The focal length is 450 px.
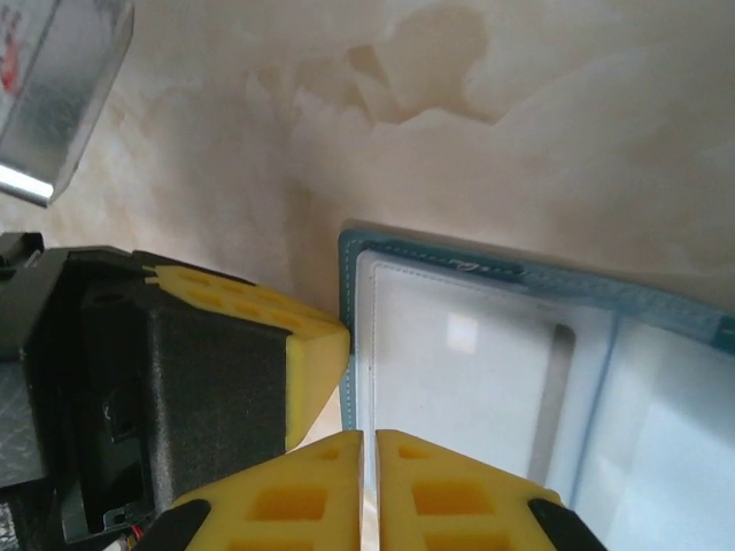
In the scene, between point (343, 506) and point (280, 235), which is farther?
point (280, 235)

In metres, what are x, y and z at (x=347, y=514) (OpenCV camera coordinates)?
(-0.003, 0.032, 0.060)

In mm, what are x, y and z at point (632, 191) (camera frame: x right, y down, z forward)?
(57, -19, 97)

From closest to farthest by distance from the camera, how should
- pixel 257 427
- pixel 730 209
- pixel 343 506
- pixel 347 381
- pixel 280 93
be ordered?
pixel 343 506 < pixel 730 209 < pixel 257 427 < pixel 280 93 < pixel 347 381

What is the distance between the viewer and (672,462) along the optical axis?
0.102 meters

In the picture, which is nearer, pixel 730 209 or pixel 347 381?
pixel 730 209

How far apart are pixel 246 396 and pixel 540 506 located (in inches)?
3.02

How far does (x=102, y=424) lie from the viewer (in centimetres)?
10.7

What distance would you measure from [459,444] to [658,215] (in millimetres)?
83

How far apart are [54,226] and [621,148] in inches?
12.07

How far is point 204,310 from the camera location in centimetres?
10.9

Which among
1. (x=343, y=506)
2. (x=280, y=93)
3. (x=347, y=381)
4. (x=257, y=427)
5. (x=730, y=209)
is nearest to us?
(x=343, y=506)

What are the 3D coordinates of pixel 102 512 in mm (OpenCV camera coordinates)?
(-66, 58, 112)

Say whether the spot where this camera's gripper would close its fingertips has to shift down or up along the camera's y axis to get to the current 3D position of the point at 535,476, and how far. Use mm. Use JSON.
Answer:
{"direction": "down", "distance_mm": 19}

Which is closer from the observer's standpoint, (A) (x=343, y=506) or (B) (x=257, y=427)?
(A) (x=343, y=506)

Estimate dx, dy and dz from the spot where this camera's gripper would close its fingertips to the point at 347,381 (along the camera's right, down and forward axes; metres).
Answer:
(-0.008, 0.002, 0.071)

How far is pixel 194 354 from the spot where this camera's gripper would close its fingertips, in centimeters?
4.6

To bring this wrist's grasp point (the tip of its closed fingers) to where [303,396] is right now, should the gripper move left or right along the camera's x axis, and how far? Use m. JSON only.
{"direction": "left", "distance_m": 0.018}

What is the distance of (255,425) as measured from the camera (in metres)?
0.119

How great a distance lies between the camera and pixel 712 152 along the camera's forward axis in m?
0.087

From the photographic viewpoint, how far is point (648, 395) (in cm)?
10.1

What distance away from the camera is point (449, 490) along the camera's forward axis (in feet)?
0.231

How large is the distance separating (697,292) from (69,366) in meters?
0.137

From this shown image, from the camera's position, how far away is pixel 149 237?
0.711ft

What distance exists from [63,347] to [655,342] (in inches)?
5.03

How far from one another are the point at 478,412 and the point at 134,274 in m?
0.102

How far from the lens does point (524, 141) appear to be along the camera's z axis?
4.19 inches
